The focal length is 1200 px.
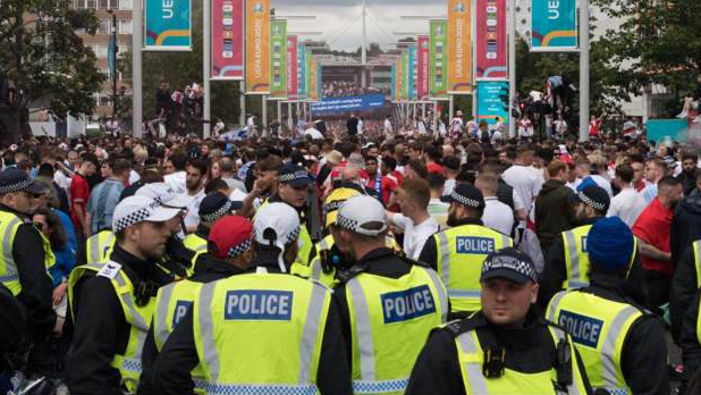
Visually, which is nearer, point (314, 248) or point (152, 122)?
point (314, 248)

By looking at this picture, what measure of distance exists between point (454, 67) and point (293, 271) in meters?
41.3

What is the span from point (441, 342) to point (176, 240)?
2.71 meters

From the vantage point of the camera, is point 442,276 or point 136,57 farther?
point 136,57

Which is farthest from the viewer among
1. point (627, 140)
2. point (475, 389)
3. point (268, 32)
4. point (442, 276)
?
point (268, 32)

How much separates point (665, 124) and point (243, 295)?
67.3 feet

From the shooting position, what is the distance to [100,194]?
12870 millimetres

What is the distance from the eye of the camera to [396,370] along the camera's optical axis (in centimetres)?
530

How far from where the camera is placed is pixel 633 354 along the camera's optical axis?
4.94 meters

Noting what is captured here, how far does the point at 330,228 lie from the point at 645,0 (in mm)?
23820

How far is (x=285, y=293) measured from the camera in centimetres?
455

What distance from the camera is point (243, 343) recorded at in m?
4.49

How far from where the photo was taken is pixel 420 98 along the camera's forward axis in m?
79.1

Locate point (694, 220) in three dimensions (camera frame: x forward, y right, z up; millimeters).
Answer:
(9052, 2598, -176)

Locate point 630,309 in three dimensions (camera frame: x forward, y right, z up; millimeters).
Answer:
(5081, 1184, -473)

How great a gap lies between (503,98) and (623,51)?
10.4m

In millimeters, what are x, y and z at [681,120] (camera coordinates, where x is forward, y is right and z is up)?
(23259, 6412, 1485)

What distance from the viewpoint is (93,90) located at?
3719 centimetres

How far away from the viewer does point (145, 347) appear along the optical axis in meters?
5.00

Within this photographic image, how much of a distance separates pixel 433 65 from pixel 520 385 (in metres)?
56.9

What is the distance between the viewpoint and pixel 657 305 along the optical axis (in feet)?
33.4

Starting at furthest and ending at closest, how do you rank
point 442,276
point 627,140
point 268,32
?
point 268,32 → point 627,140 → point 442,276

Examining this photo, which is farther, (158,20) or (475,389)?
(158,20)
